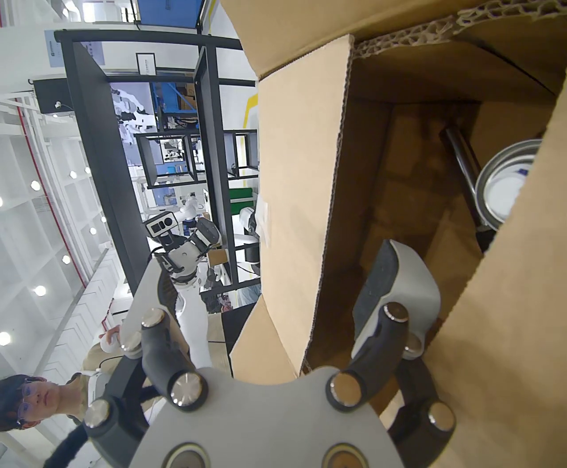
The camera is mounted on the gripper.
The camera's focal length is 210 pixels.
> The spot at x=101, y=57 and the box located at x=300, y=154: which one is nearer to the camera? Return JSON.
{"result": "box located at x=300, y=154"}
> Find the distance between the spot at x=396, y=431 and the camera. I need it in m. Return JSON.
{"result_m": 0.062}
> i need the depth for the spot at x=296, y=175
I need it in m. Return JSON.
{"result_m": 0.133}
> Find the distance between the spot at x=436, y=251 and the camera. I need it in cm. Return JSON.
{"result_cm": 20.9}
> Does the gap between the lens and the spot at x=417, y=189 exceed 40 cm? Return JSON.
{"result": false}
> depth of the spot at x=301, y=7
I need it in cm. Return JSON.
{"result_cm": 7.6}
